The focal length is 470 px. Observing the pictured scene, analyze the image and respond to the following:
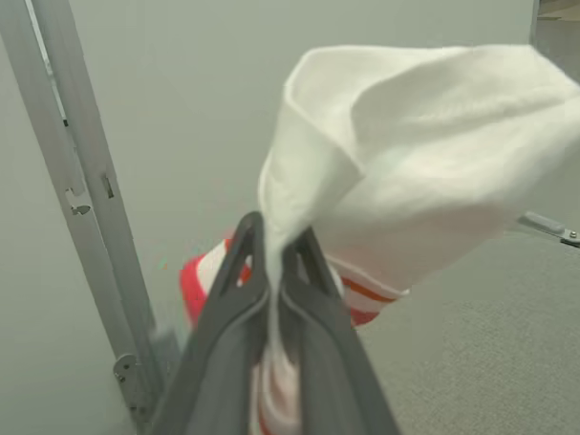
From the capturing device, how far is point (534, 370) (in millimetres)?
455

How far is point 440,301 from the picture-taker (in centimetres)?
54.4

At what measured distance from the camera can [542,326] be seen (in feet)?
1.681

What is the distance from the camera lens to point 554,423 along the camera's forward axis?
400 mm

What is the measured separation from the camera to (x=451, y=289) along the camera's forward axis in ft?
1.867

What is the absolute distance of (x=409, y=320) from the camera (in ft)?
1.665
